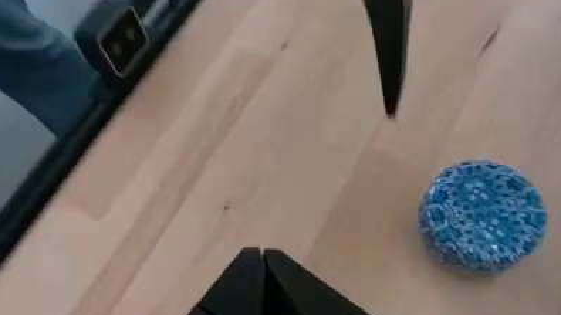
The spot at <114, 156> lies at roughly 34.5 centimetres from the camera.
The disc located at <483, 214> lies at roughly 27.6 centimetres from the camera.
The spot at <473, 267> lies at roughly 27.7 centimetres from the camera.
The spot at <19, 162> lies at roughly 121.6 centimetres from the camera.
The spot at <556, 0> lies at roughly 38.7 centimetres from the camera.
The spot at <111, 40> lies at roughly 33.8 centimetres from the camera.
